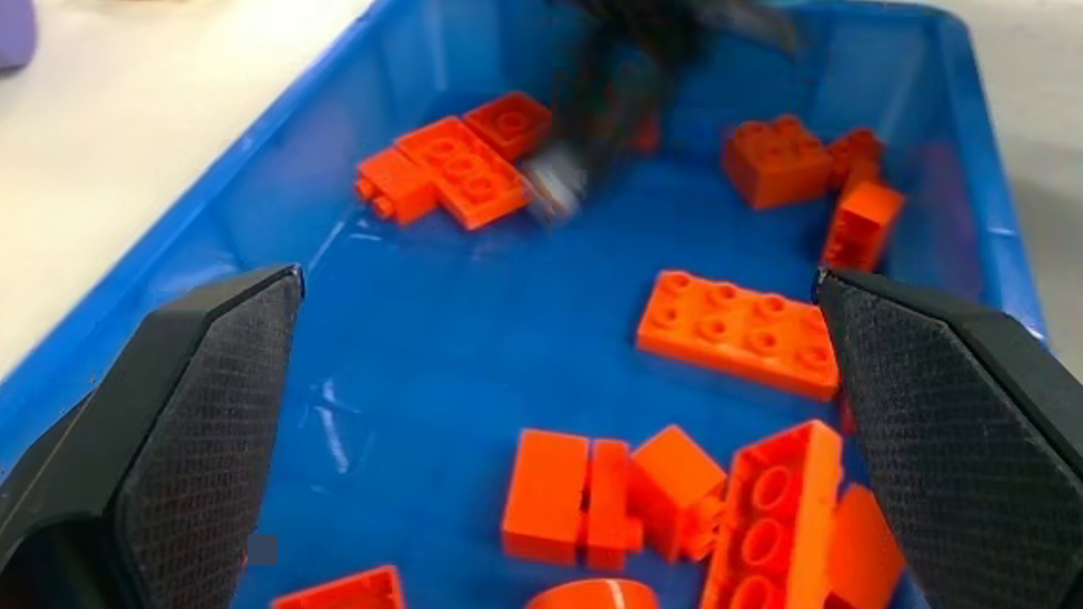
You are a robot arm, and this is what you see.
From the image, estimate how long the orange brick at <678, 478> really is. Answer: The estimate for the length of the orange brick at <678, 478> is 3.2 centimeters.
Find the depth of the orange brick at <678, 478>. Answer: Relative to the camera, the orange brick at <678, 478> sits at a depth of 17.9 centimeters.
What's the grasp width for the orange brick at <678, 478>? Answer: To fit around the orange brick at <678, 478>, the fingers should spread 2.2 centimeters.
